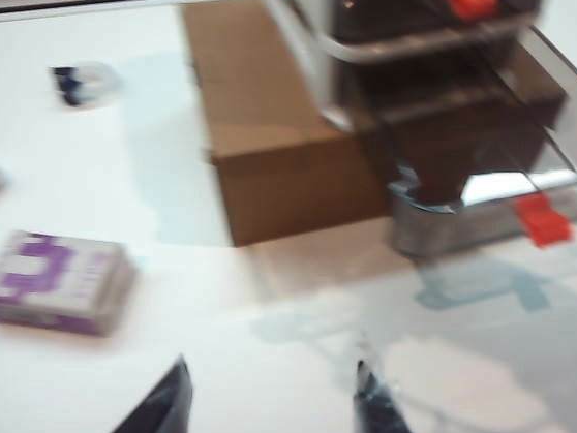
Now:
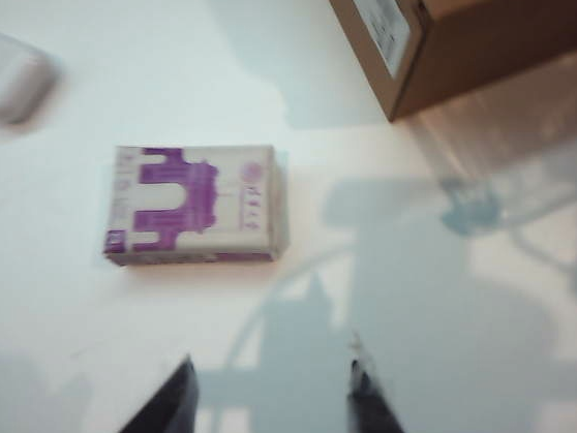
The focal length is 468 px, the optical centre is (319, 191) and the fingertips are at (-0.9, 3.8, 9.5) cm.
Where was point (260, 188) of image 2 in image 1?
[96, 269]
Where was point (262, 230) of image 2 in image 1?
[87, 301]
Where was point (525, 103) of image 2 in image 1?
[338, 248]
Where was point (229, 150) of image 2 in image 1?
[88, 241]
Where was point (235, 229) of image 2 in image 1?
[68, 296]
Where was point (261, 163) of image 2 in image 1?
[105, 253]
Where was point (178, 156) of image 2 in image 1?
[50, 240]
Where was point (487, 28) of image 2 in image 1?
[275, 176]
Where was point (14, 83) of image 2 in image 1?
out of view
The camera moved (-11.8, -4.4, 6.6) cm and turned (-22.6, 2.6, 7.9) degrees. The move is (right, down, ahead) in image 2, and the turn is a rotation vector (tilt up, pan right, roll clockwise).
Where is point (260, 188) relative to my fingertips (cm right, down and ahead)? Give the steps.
Same point in image 1: (96, 269)
Lens distortion: small
Corrected for the turn = (96, 269) rotated by (22.6, -2.6, -7.9) degrees = (70, 115)
Shift in x = 70 - 260 = -190 px
Pixels from centre = 70 - 319 = -249 px
Depth = (focal length * move right - pixels from centre * move ahead) / shift = (468 * (-11.8) - (-249) * 6.6) / (-190) = (-5522.4 - (-1643.4)) / (-190) = -3879 / (-190) = 20.4 cm
Right of the camera = (x - centre x) * depth / focal length = (260 - 319) * 20.4 / 468 = -2.6 cm
Down from the camera = (y - centre y) * depth / focal length = (188 - 191) * 20.4 / 468 = -0.1 cm
Offset = (right, down, depth) - fingertips = (-2.6, -0.1, 20.4) - (-0.9, 3.8, 9.5) = (-1.7, -3.9, 10.9) cm
Between the fingers? no
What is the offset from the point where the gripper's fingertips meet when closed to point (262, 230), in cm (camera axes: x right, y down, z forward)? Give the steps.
Same point in image 1: (87, 301)
Lens distortion: small
Corrected for the turn = (87, 301) rotated by (22.6, -2.6, -7.9) degrees = (71, 147)
Shift in x = 71 - 262 = -191 px
Pixels from centre = 71 - 319 = -248 px
Depth = (focal length * move right - pixels from centre * move ahead) / shift = (468 * (-11.8) - (-248) * 6.6) / (-191) = (-5522.4 - (-1636.8)) / (-191) = -3885.6 / (-191) = 20.3 cm
Right of the camera = (x - centre x) * depth / focal length = (262 - 319) * 20.3 / 468 = -2.5 cm
Down from the camera = (y - centre y) * depth / focal length = (230 - 191) * 20.3 / 468 = 1.7 cm
Offset = (right, down, depth) - fingertips = (-2.5, 1.7, 20.3) - (-0.9, 3.8, 9.5) = (-1.6, -2.1, 10.8) cm
Between the fingers? no
